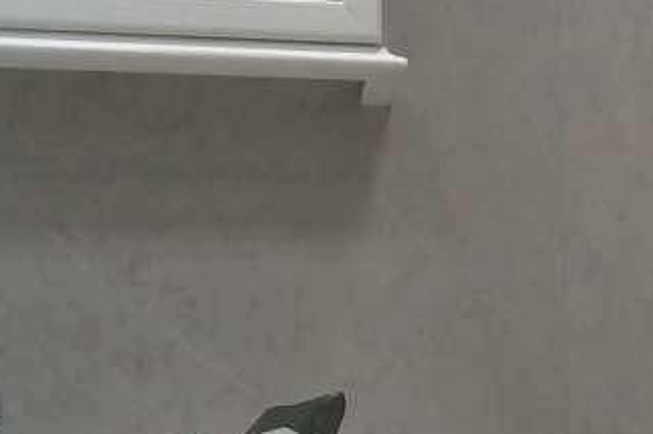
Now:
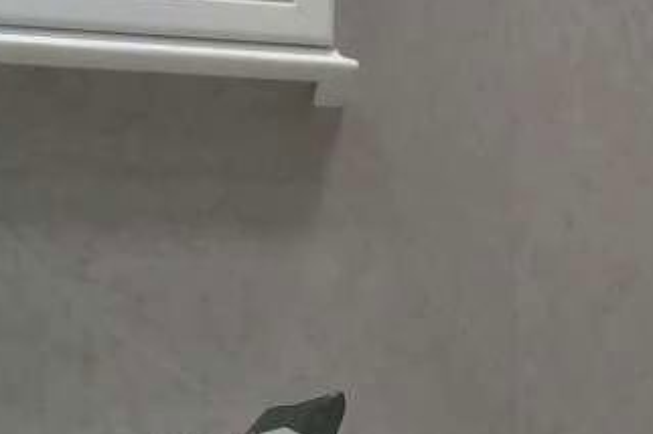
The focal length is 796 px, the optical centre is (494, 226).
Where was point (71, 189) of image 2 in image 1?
[122, 194]
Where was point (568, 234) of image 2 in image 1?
[621, 231]
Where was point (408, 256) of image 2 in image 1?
[459, 256]
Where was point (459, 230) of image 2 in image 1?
[510, 229]
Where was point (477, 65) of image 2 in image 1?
[525, 60]
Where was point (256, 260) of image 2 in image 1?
[306, 263]
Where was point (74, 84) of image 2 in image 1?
[122, 88]
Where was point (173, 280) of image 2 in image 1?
[223, 284]
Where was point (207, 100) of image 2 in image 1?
[254, 101]
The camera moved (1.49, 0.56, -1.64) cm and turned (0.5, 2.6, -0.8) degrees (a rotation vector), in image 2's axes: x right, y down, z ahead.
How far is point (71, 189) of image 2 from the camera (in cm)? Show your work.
Match in image 1: (122, 194)
Lens distortion: small
With the camera's turn undone = (122, 194) rotated by (-0.5, -2.6, 0.8) degrees = (78, 195)
Disparity in x = 78 − 71 = 7 px, too small to triangulate
Depth by eye ≈ 67.7 cm
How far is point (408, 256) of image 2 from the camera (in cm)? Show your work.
Match in image 1: (459, 256)
Lens distortion: small
With the camera's turn undone = (459, 256) rotated by (-0.5, -2.6, 0.8) degrees = (422, 262)
Disparity in x = 422 − 408 = 14 px
Pixels from centre = 422 − 494 = -72 px
Depth = (focal length × move right − pixels from centre × move ahead) ÷ disparity = (796 × 1.49 − (-72) × (-1.64)) ÷ 14 = (1186.04 − 118.08) ÷ 14 = 1067.96 ÷ 14 = 76.3 cm
